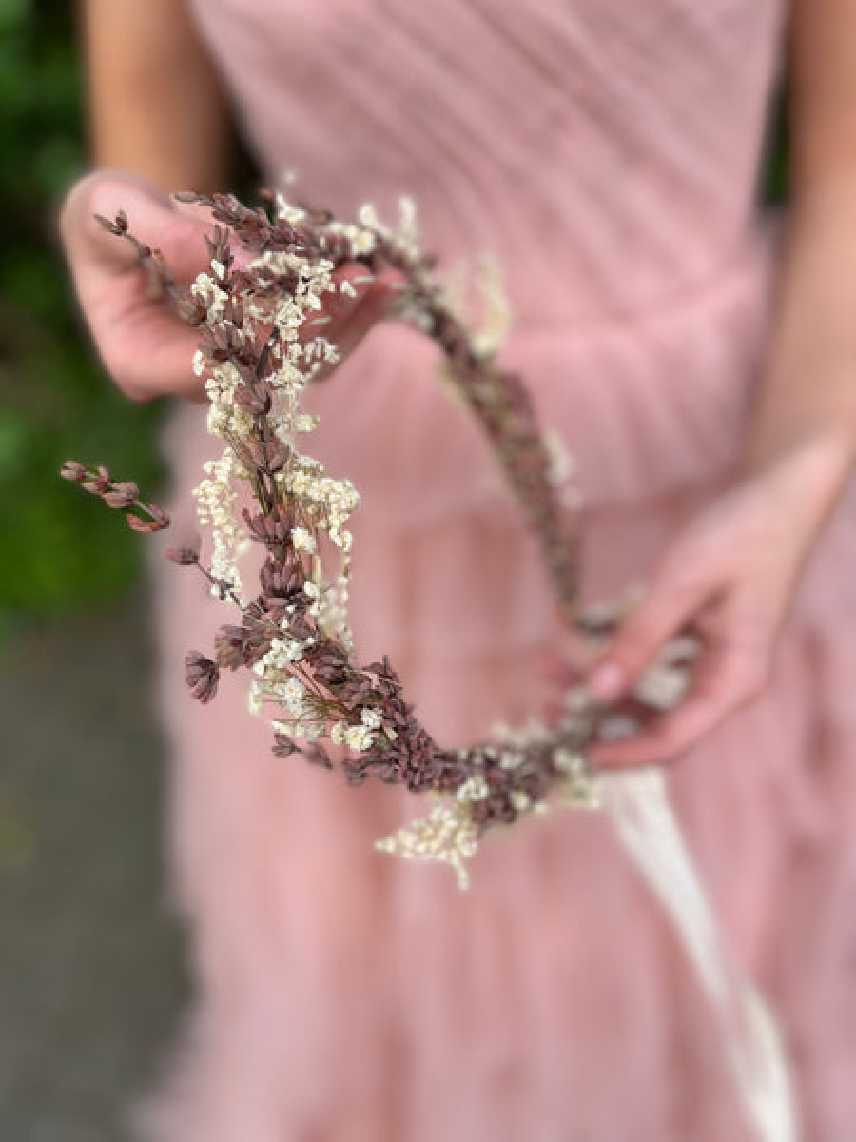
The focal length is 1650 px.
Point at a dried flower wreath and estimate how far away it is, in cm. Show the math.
Position in the image: (314, 583)
Edges: (124, 217), (763, 1139)
Apparent span = √((763 - 124)² + (1139 - 217)²) = 1122 px
Actual span ≈ 33.0 cm
Distance from the camera = focal length · actual span / apparent span = 1650 · 33.0 / 1122 = 48.5 cm
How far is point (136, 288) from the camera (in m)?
0.544
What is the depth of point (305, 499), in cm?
46.8
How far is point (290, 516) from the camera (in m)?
0.463
